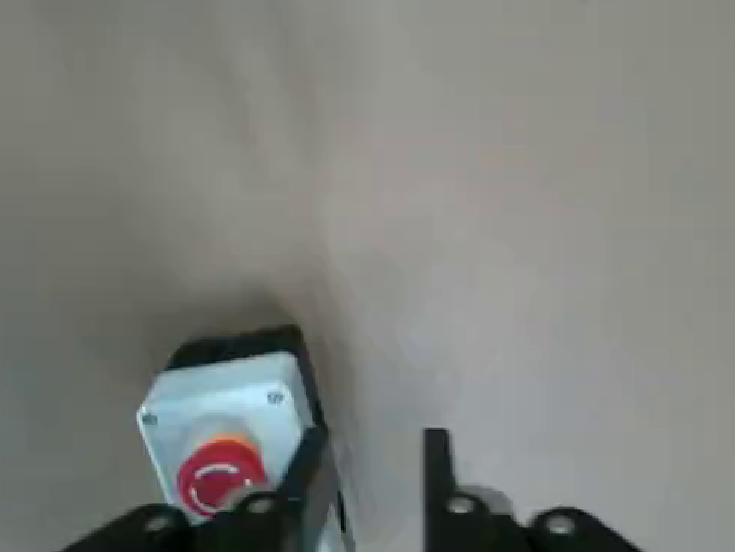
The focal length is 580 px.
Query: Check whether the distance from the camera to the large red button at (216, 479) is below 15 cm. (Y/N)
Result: N
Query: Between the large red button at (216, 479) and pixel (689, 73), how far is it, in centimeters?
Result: 30.4 cm
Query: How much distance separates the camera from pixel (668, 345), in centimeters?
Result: It's roughly 34.1 cm from the lens.
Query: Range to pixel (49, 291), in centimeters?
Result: Its depth is about 31.5 cm.
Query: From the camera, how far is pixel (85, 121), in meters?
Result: Close to 0.288 m.
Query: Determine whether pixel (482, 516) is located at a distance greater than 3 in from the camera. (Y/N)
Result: Y
